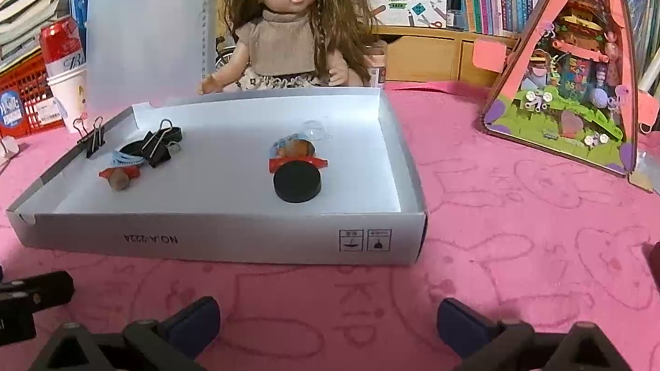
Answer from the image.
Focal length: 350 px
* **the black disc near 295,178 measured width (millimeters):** 34
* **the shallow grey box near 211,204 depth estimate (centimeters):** 23.6
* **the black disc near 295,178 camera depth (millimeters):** 240
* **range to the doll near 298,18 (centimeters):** 35.7
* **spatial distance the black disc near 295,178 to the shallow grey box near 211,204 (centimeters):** 6.4
